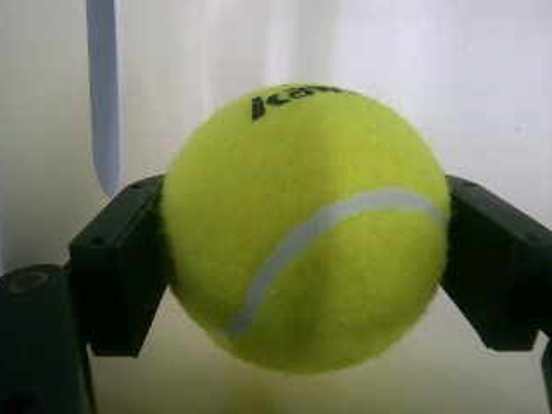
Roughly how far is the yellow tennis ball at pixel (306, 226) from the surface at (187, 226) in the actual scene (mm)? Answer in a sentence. The estimated distance from the surface at (187, 226) to the yellow tennis ball at pixel (306, 226) is 23 millimeters.
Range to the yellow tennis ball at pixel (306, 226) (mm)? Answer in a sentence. The camera depth at the yellow tennis ball at pixel (306, 226) is 63 millimeters.
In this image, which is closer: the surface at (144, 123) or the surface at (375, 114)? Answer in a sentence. Of the surface at (144, 123) and the surface at (375, 114), the shallower in depth is the surface at (375, 114).
